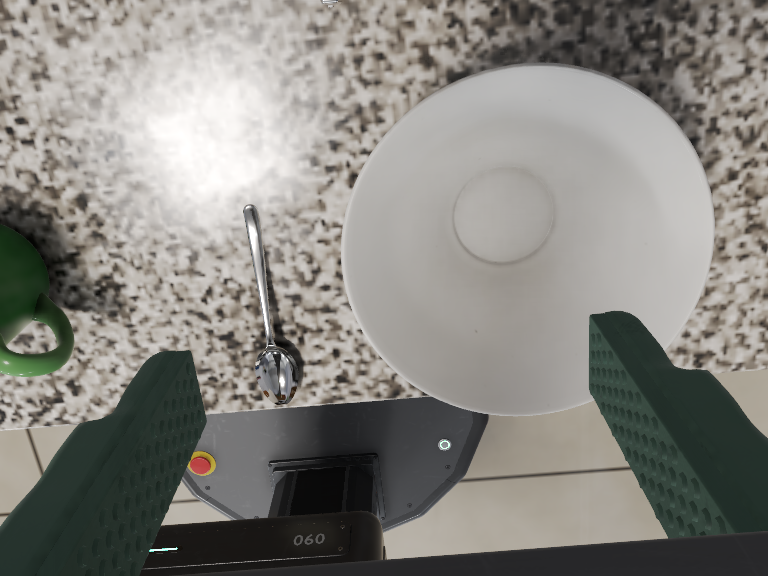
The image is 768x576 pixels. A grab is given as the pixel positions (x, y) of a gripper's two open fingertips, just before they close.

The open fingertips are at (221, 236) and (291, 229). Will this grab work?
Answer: No

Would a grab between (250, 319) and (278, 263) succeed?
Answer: No

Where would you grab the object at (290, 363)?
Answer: [[250, 322], [293, 323]]

